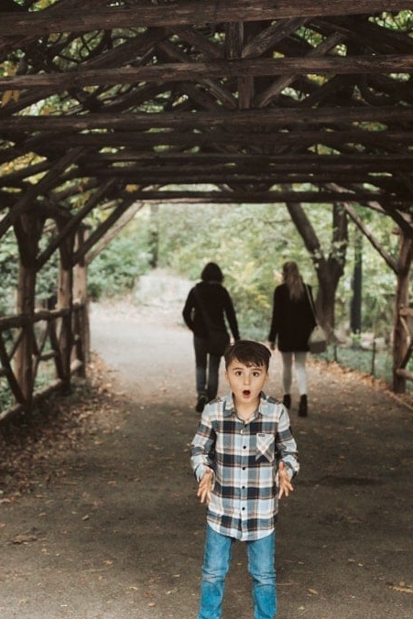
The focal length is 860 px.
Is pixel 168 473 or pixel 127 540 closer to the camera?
pixel 127 540

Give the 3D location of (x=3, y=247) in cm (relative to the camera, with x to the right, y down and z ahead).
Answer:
(-363, -110, 1556)

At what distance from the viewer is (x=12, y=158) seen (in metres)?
8.45

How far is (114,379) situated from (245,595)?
10.5m

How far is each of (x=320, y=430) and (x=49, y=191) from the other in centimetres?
463

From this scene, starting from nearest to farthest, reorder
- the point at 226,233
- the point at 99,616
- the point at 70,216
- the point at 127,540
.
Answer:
the point at 99,616, the point at 127,540, the point at 70,216, the point at 226,233

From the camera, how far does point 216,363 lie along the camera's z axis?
36.8 feet

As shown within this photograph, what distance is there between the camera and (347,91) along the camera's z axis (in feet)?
26.2

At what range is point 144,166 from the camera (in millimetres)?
11260

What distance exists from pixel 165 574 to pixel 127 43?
12.5ft

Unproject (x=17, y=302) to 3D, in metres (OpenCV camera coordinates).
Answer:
(-2.43, -0.09, 11.20)

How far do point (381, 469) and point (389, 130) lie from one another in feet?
11.5

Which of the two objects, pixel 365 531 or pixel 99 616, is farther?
pixel 365 531

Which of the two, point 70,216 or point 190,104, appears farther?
point 70,216

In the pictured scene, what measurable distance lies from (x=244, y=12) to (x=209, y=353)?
7019 millimetres

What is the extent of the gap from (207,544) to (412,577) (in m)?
1.95

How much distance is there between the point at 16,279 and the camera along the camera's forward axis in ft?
52.6

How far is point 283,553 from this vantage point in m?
6.22

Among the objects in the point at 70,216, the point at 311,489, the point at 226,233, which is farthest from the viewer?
the point at 226,233

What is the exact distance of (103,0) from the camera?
531 centimetres

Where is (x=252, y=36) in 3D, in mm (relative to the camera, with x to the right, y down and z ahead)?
(365, -2168, 6865)

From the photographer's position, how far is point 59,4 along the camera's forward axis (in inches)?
194

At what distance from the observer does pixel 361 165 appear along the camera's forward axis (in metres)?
9.88
